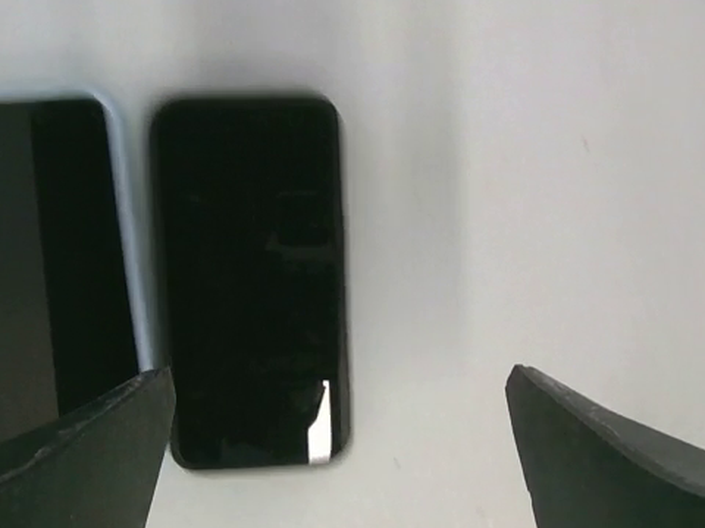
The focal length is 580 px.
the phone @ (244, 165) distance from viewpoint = 22.3 centimetres
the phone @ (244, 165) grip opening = 7.1 centimetres
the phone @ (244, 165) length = 15.1 centimetres
